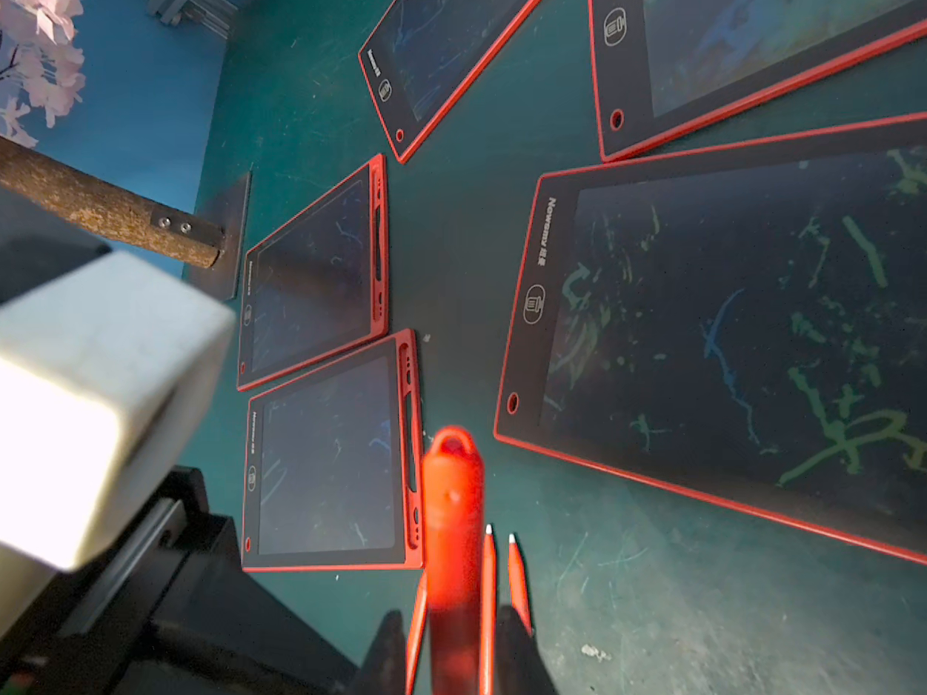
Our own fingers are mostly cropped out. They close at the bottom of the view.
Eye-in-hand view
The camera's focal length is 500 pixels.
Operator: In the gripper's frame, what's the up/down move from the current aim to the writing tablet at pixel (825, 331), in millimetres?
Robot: up by 13
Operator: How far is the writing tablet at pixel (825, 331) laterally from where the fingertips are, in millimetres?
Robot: right by 144
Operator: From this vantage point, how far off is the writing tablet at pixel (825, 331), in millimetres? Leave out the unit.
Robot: 188
